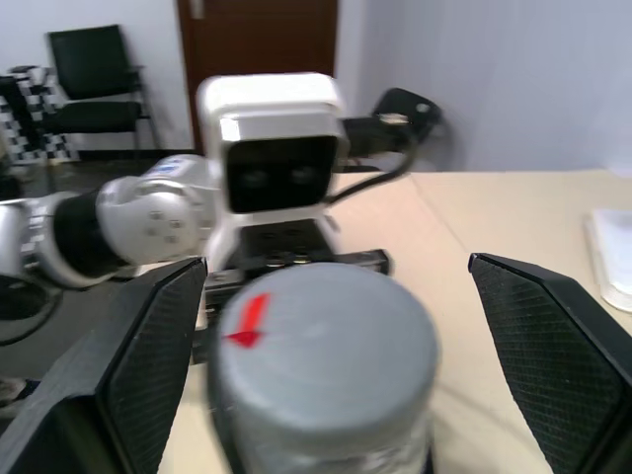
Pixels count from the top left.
Estimate the camera's range to pixel column 46, row 298.
=> 26.2 cm.
Which of the two, pixel column 172, row 358 or pixel column 191, row 195, is further from the camera?
=> Pixel column 191, row 195.
Estimate depth: pixel column 547, row 309.
=> 7.2 cm.
From the camera, how far is pixel column 140, row 279?
=> 8.0 cm.
What's the range from the camera to pixel column 493, row 300?
=> 9.1 cm.
